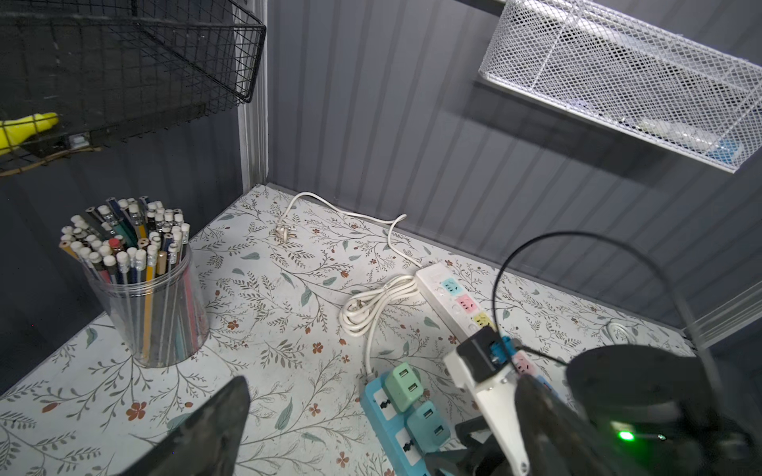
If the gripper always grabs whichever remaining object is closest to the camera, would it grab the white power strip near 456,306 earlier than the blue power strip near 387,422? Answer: no
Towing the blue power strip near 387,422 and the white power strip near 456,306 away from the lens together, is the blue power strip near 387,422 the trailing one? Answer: yes
